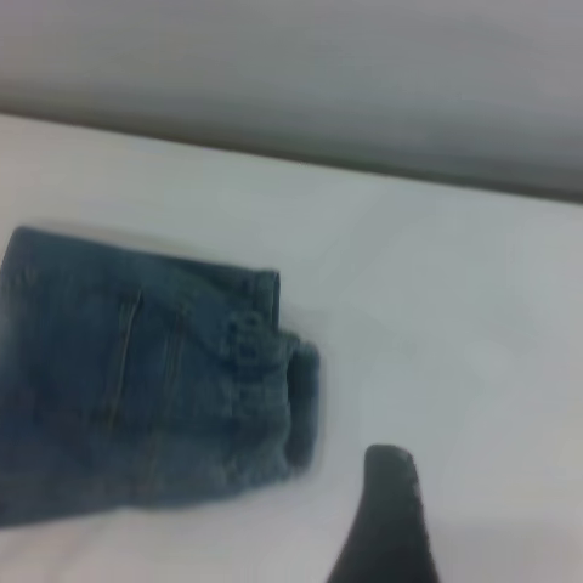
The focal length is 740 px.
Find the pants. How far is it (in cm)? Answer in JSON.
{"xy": [117, 377], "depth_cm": 57.0}
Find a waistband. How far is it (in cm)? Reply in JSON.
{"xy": [273, 390], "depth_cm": 54.4}
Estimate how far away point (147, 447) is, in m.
0.55
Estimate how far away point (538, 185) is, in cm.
78.7
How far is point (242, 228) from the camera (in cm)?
66.4
